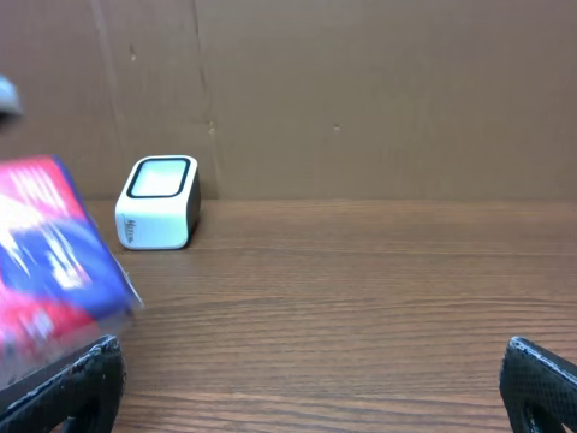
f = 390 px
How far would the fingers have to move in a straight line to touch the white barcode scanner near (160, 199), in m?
0.446
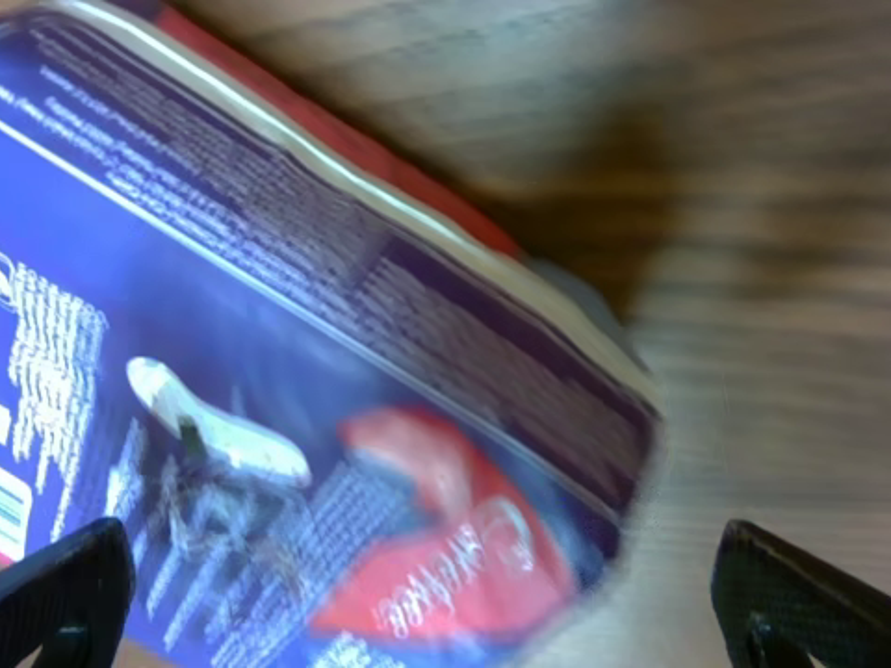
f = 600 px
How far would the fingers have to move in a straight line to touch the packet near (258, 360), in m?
0.039
